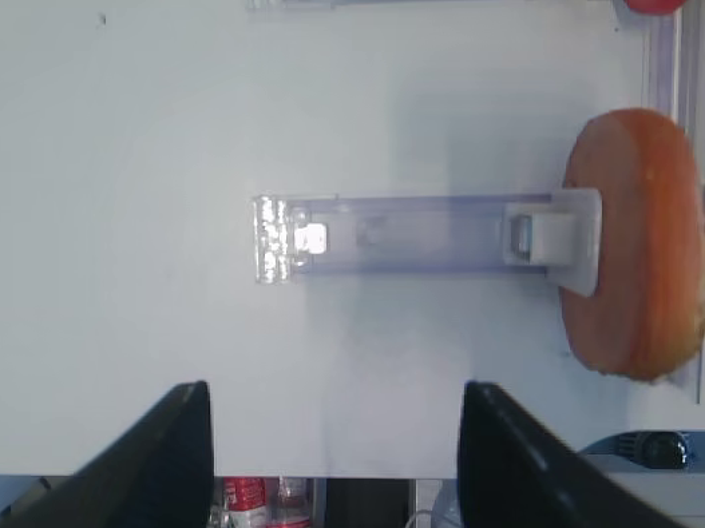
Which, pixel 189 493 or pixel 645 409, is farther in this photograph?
pixel 645 409

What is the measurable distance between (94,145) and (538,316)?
21.0cm

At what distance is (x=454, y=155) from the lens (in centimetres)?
28.3

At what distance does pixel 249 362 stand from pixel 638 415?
0.174 metres

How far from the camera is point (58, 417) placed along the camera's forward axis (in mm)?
304

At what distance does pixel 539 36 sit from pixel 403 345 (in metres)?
0.143

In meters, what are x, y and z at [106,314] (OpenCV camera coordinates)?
(-0.112, 0.023, 0.297)

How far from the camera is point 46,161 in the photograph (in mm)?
288

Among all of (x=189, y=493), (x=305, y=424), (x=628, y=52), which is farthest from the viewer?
(x=305, y=424)

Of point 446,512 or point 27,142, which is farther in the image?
point 446,512

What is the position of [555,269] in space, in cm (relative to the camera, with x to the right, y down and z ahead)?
(8.1, 0.2, 26.5)

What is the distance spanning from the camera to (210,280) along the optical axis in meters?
0.294

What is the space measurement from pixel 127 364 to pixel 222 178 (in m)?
0.097

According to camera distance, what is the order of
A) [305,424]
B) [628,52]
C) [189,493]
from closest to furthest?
[189,493]
[628,52]
[305,424]

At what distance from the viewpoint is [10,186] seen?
0.290m

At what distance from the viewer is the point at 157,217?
29.0 centimetres

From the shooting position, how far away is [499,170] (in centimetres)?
28.3

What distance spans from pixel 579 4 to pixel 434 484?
219mm

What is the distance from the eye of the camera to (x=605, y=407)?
296 mm

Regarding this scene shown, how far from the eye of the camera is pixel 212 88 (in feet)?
0.924

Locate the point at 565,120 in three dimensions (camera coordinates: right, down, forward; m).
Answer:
(0.089, -0.060, 0.280)

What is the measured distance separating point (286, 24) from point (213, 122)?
2.05 inches

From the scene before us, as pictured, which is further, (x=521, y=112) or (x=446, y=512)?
(x=446, y=512)
